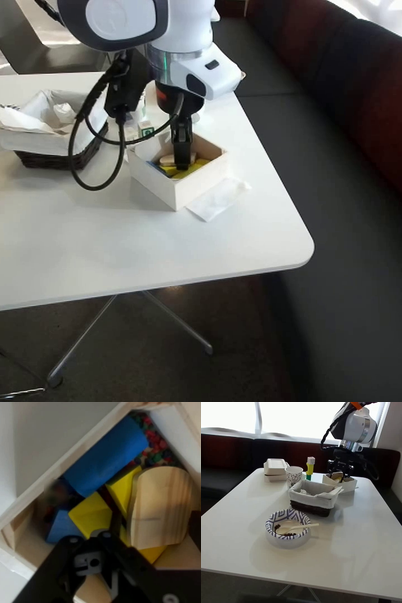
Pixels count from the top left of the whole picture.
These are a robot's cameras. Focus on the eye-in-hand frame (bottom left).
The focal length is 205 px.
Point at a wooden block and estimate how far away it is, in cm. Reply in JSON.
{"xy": [161, 505], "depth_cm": 16.7}
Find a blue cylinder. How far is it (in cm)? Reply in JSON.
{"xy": [107, 456], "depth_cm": 13.9}
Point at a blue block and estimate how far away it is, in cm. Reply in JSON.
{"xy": [62, 528], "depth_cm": 15.8}
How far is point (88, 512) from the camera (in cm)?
15.4
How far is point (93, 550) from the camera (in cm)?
11.5
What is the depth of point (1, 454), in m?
0.161
